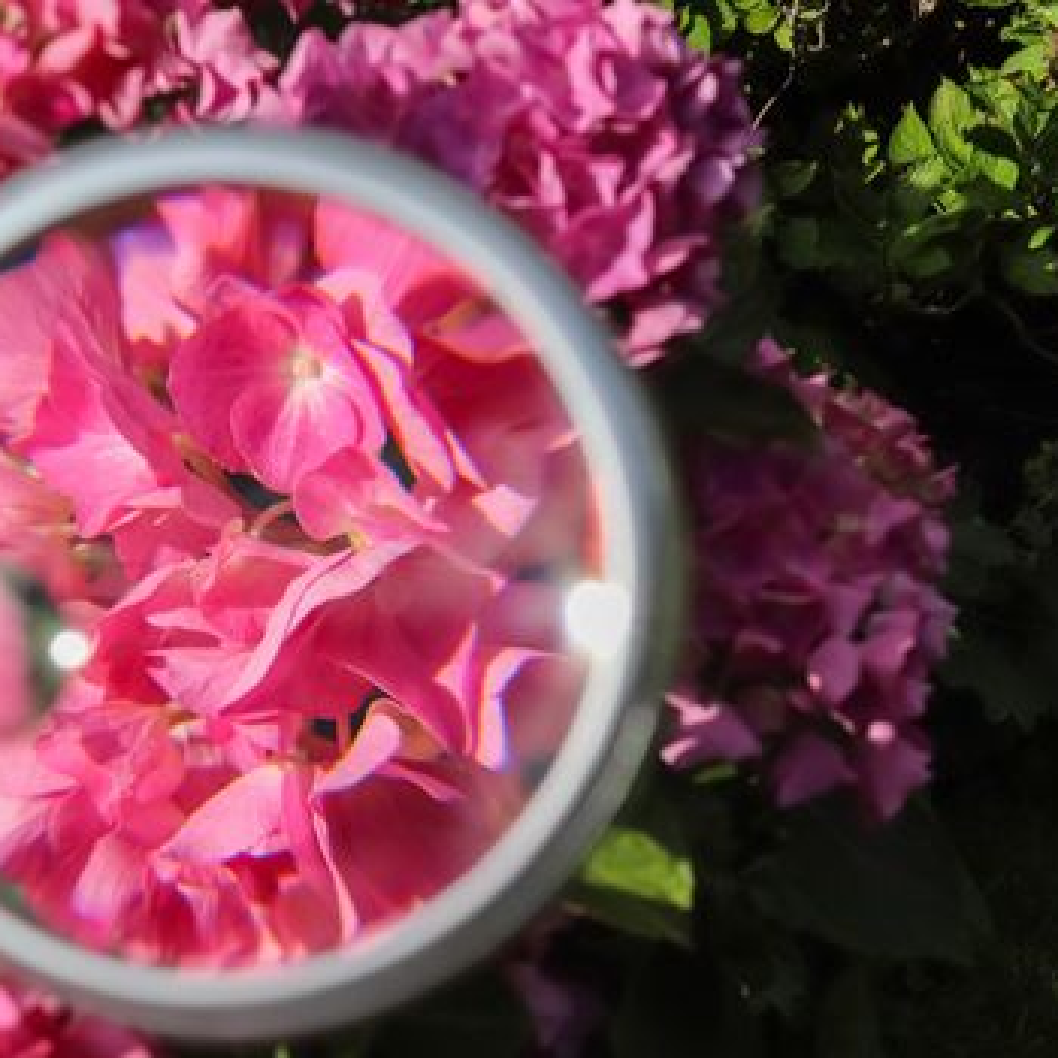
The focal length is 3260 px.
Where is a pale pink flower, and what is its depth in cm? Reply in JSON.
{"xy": [820, 603], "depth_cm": 101.1}
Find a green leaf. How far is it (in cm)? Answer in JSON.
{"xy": [875, 887], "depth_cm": 111.5}
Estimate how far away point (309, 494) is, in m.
1.069
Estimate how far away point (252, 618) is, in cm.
106.7
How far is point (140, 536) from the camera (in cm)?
108.8
